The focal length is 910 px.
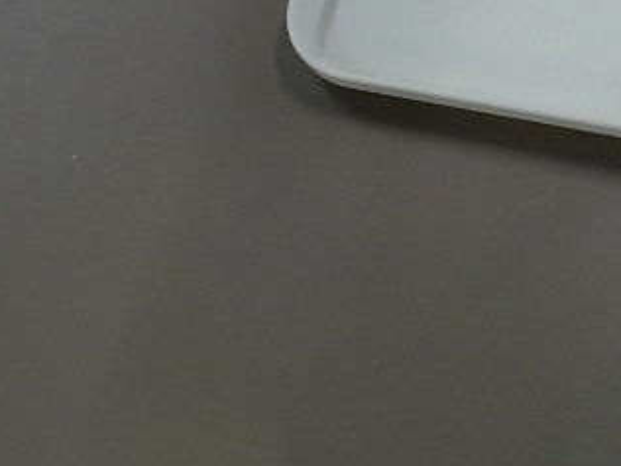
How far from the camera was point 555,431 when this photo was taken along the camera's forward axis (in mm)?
289

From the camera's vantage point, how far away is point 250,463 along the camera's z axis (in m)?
0.307

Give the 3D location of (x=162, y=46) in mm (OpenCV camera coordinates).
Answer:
(-63, -79, 385)

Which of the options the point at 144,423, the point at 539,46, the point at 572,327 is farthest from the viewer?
the point at 539,46

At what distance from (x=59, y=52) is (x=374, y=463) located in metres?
0.225

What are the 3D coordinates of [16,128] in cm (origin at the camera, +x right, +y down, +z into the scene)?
(-12.5, -4.4, 38.6)

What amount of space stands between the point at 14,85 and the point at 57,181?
0.185ft

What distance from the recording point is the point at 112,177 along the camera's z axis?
0.365 meters

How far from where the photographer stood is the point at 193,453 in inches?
12.33

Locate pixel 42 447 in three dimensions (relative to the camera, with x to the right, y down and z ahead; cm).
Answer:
(-9.8, 7.8, 32.7)

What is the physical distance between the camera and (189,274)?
13.41 inches

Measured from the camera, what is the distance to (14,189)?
0.374 meters

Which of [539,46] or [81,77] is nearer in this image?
[539,46]

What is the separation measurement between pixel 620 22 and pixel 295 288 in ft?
0.506

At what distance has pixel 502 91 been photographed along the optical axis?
33.8 centimetres

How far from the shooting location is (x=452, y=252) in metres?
0.321

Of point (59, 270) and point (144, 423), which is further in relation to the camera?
point (59, 270)

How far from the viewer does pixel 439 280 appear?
31.8cm

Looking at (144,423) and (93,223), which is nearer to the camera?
(144,423)

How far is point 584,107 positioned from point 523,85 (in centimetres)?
2.4

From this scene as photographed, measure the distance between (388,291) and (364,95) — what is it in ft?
0.267

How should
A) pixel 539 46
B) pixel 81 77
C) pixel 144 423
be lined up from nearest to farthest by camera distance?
pixel 144 423 → pixel 539 46 → pixel 81 77

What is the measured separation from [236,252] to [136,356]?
0.175 ft
